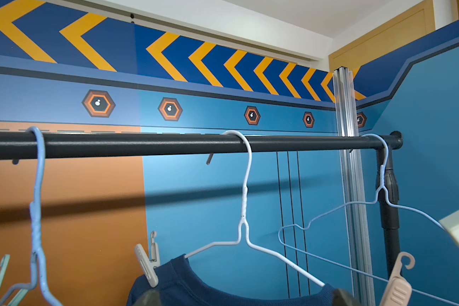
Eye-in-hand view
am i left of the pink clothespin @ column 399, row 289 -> yes
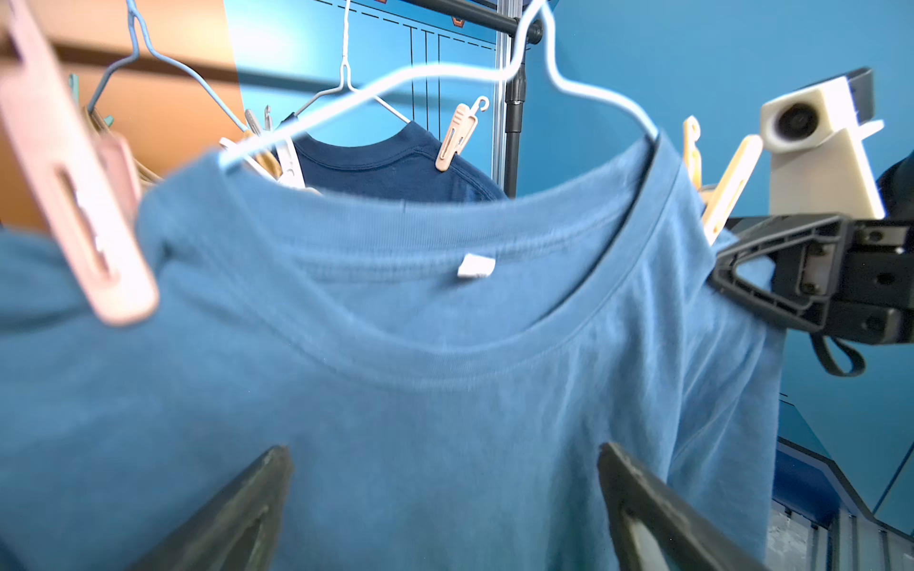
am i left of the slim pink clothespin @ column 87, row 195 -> no
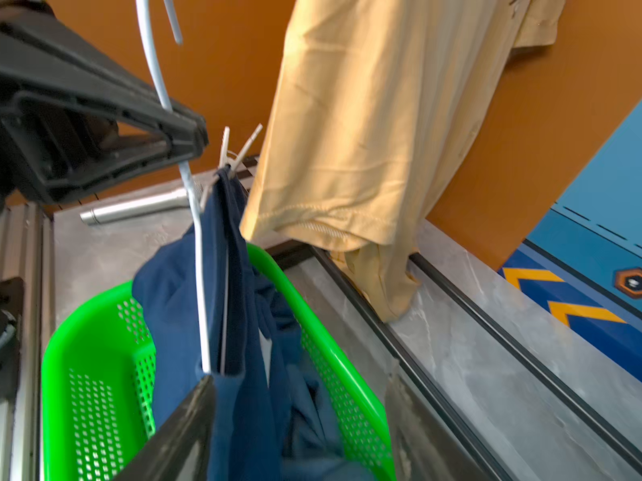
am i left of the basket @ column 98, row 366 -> no
